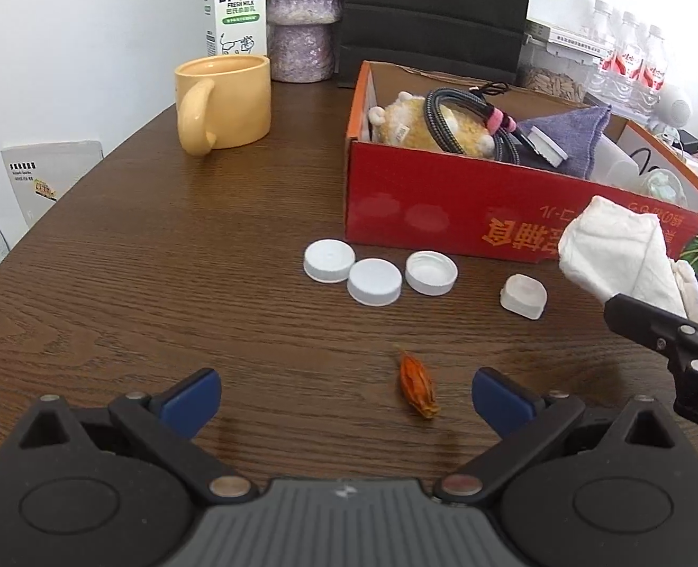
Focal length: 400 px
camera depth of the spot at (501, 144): 278 millimetres
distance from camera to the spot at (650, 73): 461 millimetres
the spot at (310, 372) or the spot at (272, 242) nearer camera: The spot at (310, 372)
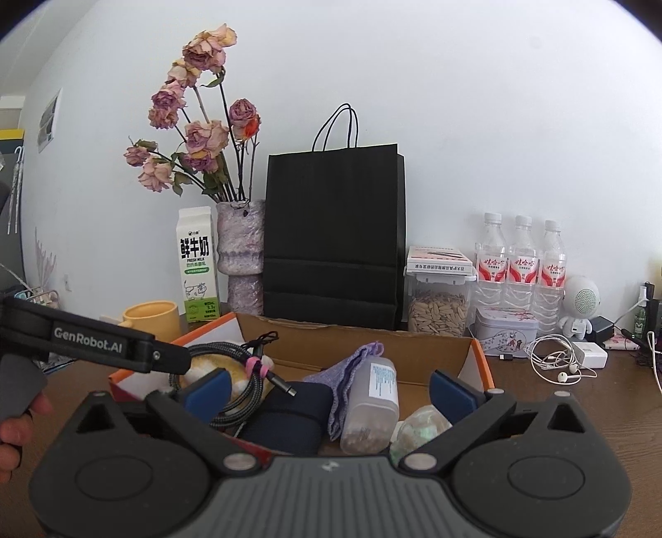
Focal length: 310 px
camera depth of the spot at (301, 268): 550 millimetres
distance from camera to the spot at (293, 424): 248 millimetres
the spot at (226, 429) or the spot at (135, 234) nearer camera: The spot at (226, 429)
